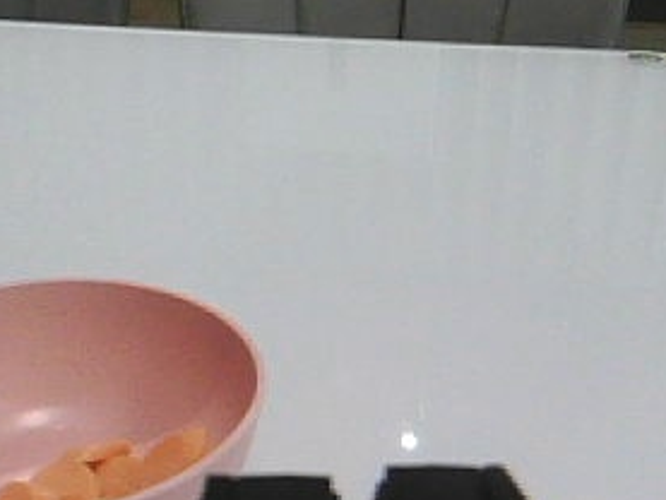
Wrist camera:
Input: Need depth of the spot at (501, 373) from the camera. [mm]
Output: 483 mm
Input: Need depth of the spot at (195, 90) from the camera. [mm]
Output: 787 mm
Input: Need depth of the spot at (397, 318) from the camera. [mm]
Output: 520 mm
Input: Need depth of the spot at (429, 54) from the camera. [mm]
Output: 879 mm
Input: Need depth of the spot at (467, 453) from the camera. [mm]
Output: 433 mm
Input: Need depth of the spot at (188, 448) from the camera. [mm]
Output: 384 mm
